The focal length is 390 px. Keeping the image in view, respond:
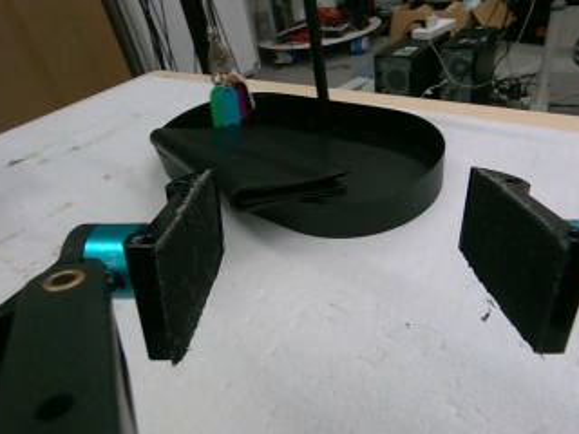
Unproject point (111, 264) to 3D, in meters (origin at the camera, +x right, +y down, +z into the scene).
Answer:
(-0.037, 0.010, 0.084)

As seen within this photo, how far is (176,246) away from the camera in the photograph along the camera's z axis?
8.4 cm

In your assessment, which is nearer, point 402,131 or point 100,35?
point 402,131

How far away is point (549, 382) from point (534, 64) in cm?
242.0

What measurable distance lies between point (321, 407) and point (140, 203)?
258mm

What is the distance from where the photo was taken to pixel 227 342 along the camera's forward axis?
22.4 cm

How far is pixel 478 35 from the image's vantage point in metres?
1.623

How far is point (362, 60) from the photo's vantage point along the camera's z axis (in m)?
2.712

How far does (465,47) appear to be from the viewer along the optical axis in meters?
1.533

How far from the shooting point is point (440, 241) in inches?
10.01

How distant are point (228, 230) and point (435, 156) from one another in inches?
7.02

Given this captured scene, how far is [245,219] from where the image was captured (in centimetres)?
31.5

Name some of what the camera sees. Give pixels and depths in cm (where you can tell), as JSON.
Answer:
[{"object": "black oval tray", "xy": [398, 181]}, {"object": "black post", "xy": [317, 46], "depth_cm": 35.5}, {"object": "white table cover", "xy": [362, 362], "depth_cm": 19.7}]

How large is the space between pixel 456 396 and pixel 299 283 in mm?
110

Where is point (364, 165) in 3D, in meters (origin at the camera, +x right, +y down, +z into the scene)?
(0.067, -0.046, 0.347)

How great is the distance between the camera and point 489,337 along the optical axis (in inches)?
7.62

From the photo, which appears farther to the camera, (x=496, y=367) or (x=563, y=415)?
(x=496, y=367)

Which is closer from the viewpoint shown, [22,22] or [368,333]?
[368,333]
